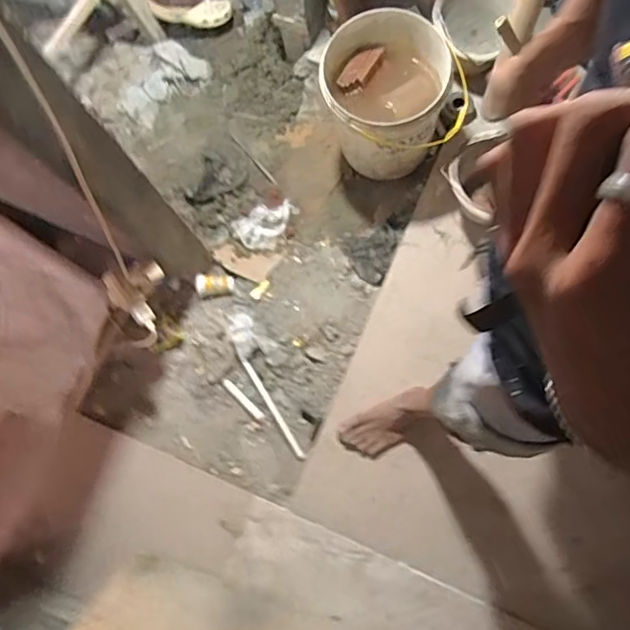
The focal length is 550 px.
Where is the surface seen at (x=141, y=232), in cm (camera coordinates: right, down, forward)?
(-35.7, -17.1, 115.6)

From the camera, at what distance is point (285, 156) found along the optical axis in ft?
5.363

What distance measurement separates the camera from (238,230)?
160.0 cm

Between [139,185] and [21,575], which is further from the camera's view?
[21,575]

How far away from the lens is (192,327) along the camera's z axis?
153.4 centimetres

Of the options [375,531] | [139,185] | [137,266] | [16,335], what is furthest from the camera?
[16,335]

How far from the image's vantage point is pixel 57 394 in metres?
1.451

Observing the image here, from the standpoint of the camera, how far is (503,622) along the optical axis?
1293 mm

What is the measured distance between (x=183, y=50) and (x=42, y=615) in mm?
1603

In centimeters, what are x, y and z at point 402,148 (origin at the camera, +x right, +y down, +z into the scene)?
(21.9, -41.5, 134.8)

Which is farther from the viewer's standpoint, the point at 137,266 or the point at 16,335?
the point at 16,335

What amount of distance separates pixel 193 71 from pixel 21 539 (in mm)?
1424

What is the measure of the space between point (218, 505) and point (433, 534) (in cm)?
53.9

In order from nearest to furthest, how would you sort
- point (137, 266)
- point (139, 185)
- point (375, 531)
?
1. point (139, 185)
2. point (137, 266)
3. point (375, 531)

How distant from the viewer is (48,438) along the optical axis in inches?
58.39

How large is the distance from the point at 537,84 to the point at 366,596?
1183 millimetres

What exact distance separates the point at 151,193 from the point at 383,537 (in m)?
0.958

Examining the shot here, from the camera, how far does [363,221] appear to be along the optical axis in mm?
1568

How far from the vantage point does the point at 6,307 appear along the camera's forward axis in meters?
1.548

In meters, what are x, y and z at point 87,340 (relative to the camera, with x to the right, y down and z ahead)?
(-0.613, 0.068, 1.534)

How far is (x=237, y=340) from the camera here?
1.478 m

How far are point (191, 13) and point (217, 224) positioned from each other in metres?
0.704

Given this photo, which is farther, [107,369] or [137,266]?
[107,369]
